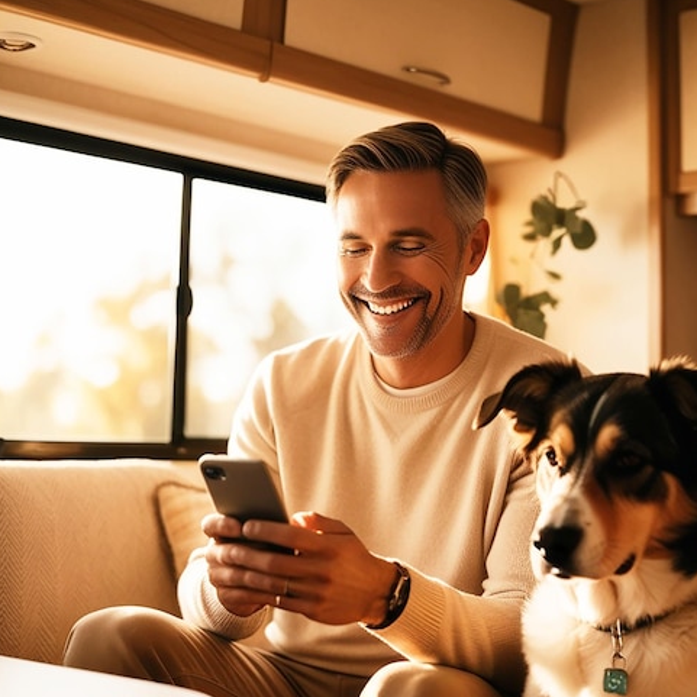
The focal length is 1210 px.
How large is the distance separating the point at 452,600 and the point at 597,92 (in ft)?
9.51

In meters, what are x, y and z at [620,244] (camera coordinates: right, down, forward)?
(0.93, -0.35, 4.12)

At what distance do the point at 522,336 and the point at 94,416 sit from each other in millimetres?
1742

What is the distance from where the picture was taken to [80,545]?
240 centimetres

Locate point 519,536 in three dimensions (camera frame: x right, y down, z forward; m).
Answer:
(0.27, 0.29, 1.87)

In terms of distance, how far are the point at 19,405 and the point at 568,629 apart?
2.07 meters

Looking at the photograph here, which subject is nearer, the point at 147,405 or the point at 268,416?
the point at 268,416

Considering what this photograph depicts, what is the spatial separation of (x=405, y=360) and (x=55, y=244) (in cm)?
169

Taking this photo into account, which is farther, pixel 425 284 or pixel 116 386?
pixel 116 386

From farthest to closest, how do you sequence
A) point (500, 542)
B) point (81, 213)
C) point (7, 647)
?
point (81, 213) > point (7, 647) > point (500, 542)

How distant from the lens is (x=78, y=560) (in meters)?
2.39

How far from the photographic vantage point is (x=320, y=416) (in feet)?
7.07

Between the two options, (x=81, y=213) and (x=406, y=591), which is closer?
(x=406, y=591)

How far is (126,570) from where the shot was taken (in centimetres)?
247

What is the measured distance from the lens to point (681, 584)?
5.22ft

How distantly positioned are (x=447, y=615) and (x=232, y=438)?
69 cm

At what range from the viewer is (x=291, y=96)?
11.5 ft

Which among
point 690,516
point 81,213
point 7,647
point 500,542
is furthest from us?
point 81,213

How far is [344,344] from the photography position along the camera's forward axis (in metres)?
2.26

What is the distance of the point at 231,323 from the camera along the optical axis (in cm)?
387

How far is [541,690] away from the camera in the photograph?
65.3 inches

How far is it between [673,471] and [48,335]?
2.26 meters

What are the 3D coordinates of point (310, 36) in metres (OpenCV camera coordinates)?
(-0.10, -0.87, 3.43)
